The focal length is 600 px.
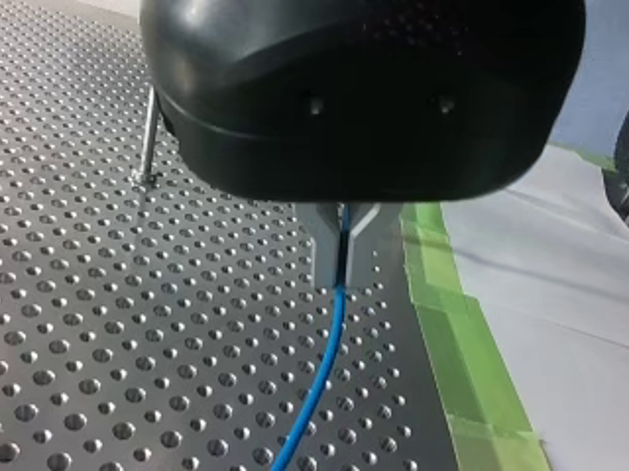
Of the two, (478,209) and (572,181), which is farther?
(572,181)

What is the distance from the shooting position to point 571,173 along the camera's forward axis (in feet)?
2.519

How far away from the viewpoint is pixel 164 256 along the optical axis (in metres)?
0.360

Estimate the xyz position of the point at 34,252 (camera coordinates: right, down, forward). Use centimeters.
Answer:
(-15.4, 0.9, 32.5)

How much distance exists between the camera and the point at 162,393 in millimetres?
268

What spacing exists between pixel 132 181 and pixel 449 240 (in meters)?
0.248

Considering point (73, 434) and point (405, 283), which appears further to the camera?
point (405, 283)

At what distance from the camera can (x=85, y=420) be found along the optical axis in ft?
0.805

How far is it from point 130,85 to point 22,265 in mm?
297

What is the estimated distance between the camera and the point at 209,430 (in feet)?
0.849

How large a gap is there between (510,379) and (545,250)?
22.3 centimetres

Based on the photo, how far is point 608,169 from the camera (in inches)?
32.09

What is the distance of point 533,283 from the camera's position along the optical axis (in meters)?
0.472

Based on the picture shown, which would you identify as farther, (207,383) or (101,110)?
(101,110)

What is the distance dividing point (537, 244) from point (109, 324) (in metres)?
0.398

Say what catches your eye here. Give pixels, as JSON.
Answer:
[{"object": "blue cable", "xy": [327, 364]}]

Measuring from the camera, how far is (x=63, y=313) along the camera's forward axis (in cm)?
29.3

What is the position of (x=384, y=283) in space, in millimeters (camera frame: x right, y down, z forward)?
(47, 32, 401)
